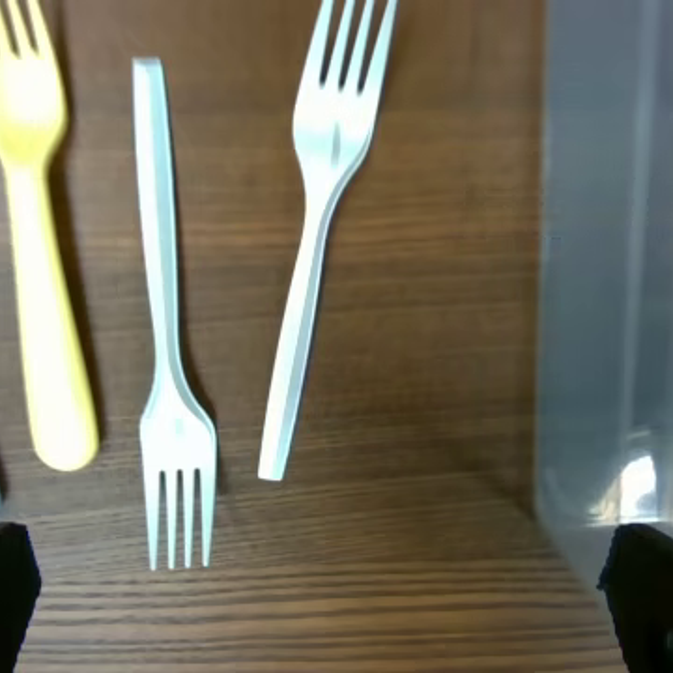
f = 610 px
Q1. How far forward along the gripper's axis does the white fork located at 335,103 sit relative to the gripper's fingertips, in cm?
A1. Something like 14.2 centimeters.

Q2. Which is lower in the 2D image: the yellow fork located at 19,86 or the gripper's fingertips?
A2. In the 2D image, the gripper's fingertips appear lower than the yellow fork located at 19,86.

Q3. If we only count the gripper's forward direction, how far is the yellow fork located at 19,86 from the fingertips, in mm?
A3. Something like 135 millimeters.

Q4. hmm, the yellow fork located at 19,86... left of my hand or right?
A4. Left.

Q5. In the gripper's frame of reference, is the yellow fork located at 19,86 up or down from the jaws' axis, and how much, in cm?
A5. You'd move 6.0 centimeters up.

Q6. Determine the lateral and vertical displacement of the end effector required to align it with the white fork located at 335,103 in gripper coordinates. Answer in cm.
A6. It's 0.4 centimeters right and 5.4 centimeters up in the gripper's frame.

